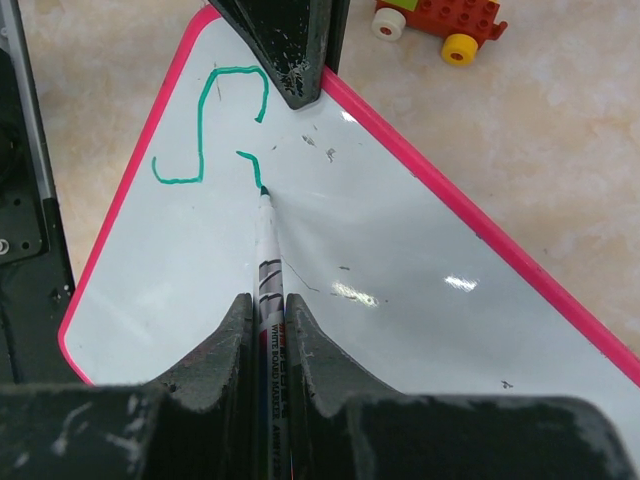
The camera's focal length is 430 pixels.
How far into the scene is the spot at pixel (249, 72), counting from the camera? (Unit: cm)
16 centimetres
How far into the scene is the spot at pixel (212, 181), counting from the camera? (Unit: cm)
19 centimetres
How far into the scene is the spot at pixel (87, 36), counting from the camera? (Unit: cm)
39 centimetres
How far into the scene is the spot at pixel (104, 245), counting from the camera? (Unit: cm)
24 centimetres
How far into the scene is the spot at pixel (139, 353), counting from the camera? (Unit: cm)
27 centimetres
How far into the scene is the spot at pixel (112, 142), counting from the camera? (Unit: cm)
38 centimetres
